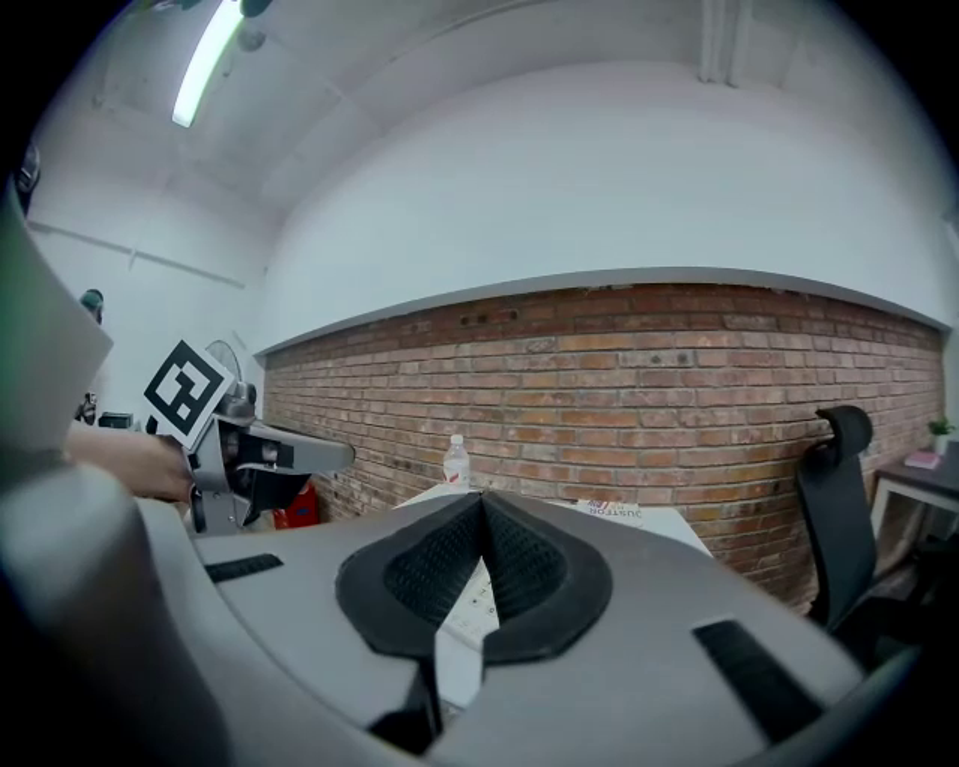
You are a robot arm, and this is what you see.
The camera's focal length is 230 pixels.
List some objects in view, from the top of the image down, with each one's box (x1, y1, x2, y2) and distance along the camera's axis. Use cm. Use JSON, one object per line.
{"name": "clear plastic bottle", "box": [444, 434, 471, 487], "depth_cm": 57.7}
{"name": "red plastic object", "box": [273, 481, 321, 530], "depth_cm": 102.8}

